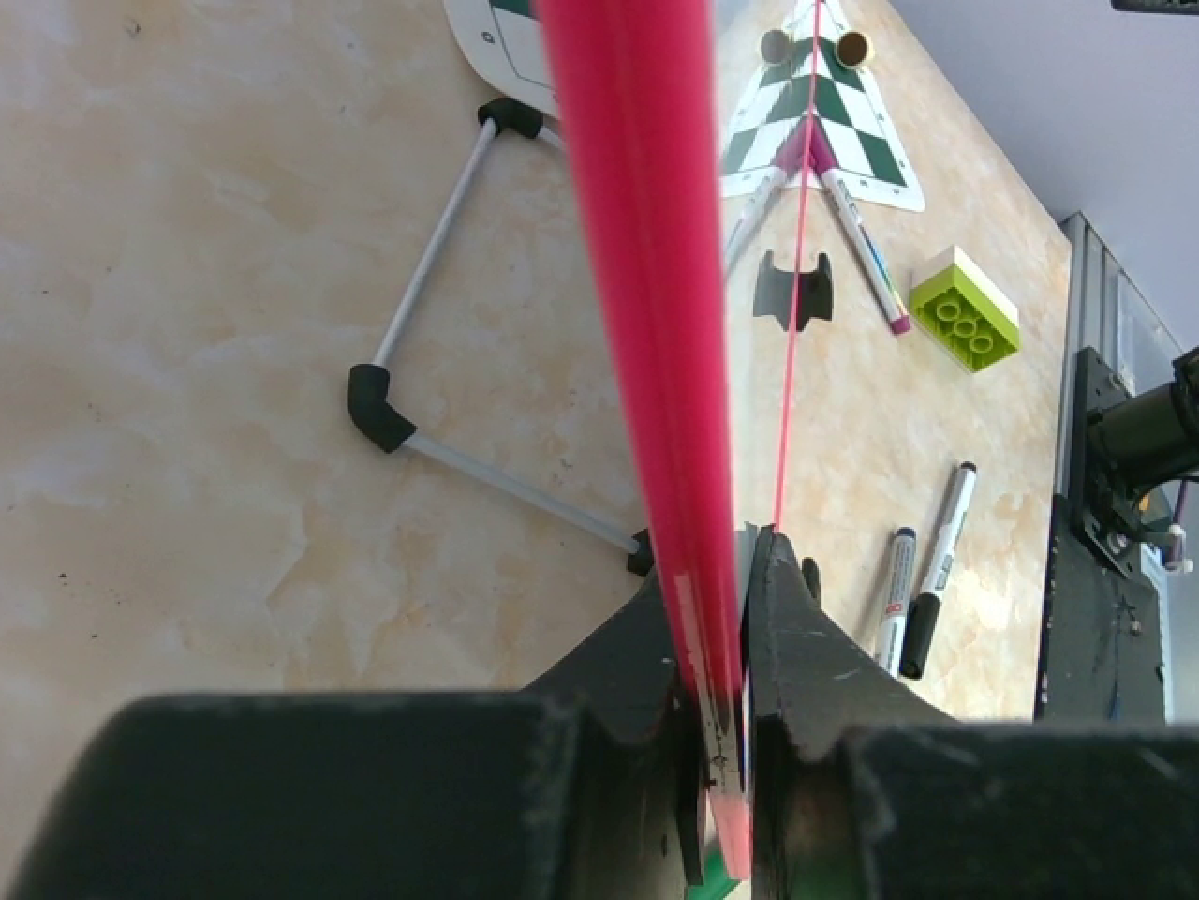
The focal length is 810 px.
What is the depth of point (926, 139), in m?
0.590
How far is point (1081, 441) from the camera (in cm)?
54.2
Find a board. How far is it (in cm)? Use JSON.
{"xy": [849, 104], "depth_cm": 52.6}
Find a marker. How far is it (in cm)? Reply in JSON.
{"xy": [827, 167], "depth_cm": 46.1}
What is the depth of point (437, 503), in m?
0.233
